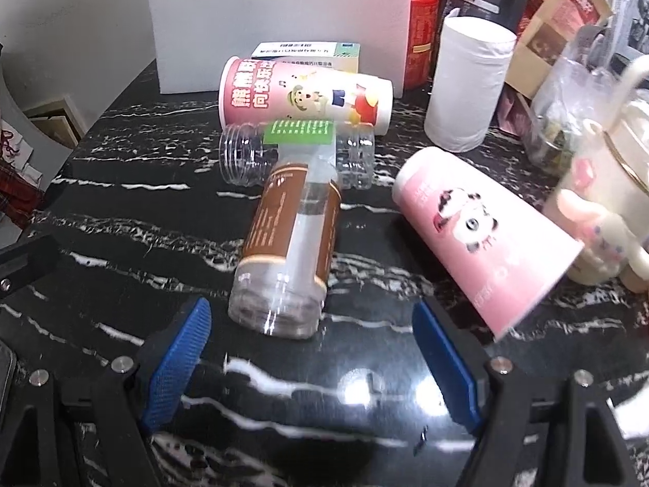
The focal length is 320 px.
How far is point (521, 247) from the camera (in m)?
0.156
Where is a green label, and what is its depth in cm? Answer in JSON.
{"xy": [299, 132], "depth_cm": 25.5}
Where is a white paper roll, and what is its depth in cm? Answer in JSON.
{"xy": [468, 83], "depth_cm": 25.4}
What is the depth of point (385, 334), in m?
0.211
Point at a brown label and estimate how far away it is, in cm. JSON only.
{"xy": [271, 219], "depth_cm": 20.2}
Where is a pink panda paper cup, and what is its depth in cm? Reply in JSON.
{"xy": [483, 238], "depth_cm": 17.4}
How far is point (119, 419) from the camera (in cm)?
5.2
